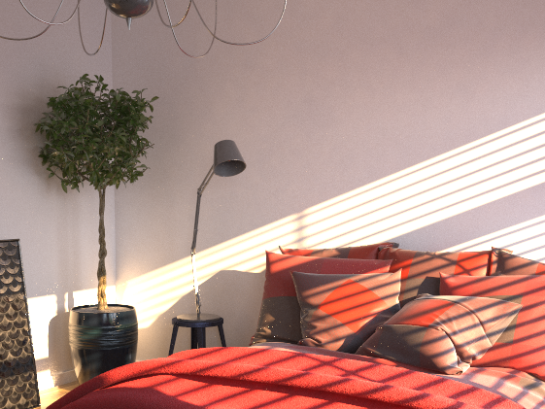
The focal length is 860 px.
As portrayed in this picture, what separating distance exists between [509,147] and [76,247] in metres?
2.93

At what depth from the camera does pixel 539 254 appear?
4747 mm

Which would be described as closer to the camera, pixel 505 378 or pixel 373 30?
pixel 505 378

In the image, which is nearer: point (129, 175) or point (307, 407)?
point (307, 407)

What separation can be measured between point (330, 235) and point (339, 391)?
7.50 feet

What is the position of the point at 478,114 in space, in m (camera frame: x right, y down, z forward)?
(1.17, -0.51, 4.92)

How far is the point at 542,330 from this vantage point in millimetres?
4021

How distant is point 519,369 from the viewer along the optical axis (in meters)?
3.96

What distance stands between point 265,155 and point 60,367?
1978mm

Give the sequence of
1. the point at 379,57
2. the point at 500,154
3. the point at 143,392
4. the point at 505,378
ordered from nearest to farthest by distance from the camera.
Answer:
the point at 143,392, the point at 505,378, the point at 500,154, the point at 379,57

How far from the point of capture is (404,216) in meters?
5.15

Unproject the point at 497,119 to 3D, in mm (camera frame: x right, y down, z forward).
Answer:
(1267, -478, 4862)

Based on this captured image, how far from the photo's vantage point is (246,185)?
5.70 meters

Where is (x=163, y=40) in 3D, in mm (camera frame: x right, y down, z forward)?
(-728, -1094, 5995)

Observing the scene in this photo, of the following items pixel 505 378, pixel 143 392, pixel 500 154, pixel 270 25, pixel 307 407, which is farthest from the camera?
pixel 270 25

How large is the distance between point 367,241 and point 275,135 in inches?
36.3

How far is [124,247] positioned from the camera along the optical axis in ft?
20.4

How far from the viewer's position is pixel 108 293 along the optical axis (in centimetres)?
619

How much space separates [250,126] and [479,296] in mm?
2055

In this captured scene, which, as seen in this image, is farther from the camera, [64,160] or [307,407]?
[64,160]

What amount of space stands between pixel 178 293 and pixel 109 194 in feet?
2.86

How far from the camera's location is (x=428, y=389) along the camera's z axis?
330cm

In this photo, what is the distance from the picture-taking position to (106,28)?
6169 millimetres
